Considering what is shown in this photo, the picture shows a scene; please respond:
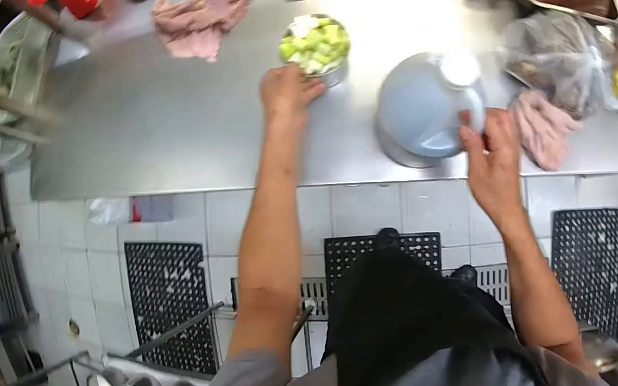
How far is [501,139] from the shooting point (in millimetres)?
330

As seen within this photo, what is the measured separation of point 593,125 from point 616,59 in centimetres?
16.1

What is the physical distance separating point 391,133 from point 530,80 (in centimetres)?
31.3

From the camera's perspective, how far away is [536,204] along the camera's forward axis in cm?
122.1

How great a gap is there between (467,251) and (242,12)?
1237mm

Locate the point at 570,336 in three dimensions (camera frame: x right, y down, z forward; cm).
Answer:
(33.9, 20.1, 31.7)

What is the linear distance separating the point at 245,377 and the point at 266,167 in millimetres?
273

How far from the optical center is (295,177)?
478mm

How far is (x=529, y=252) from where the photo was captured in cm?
34.0

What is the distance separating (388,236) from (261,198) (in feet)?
3.040

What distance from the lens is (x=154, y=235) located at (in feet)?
4.951

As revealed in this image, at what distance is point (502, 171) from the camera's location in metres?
0.335

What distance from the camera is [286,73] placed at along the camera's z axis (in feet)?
1.602

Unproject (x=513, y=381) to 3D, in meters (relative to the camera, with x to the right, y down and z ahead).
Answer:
(0.169, 0.168, 0.217)

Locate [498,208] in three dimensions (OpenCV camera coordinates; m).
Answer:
(0.219, 0.019, 0.346)

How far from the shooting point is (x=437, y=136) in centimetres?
39.5

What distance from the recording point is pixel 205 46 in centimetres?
62.7

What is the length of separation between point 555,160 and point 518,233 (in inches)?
10.85
